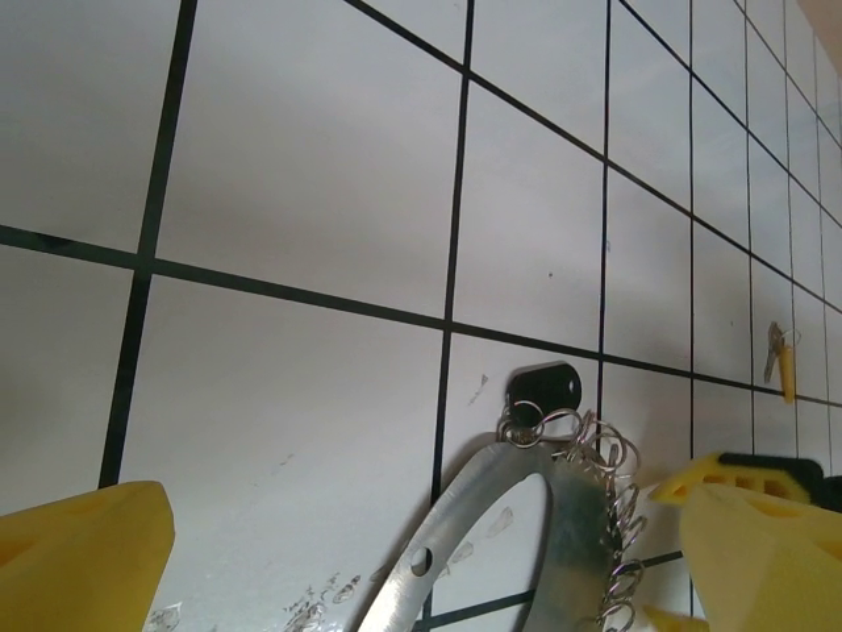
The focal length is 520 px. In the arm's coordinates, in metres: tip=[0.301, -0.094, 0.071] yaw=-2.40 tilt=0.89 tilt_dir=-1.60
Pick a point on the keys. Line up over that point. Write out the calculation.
Keys: at (783, 360)
Where the gripper would land: (273, 467)
Error right in the image ≈ 0.428 m
Error up in the image ≈ 0.043 m
Image right, in the arm's axes = (cos(yaw), sin(yaw)) = (cos(-2.40), sin(-2.40)) = (-0.737, -0.675)
Image up, in the arm's axes = (-sin(yaw), cos(yaw)) = (0.675, -0.737)
Move = error right * image right + error up * image up = 0.428 * (-0.737, -0.675) + 0.043 * (0.675, -0.737) = (-0.286, -0.321) m
Goal = tip + move = (0.301, -0.094) + (-0.286, -0.321) = (0.015, -0.415) m
Length of the move = sqrt((-0.286)^2 + (-0.321)^2) = 0.430 m
Already lined up (within 0.02 m)? 0.430 >= 0.02, so no
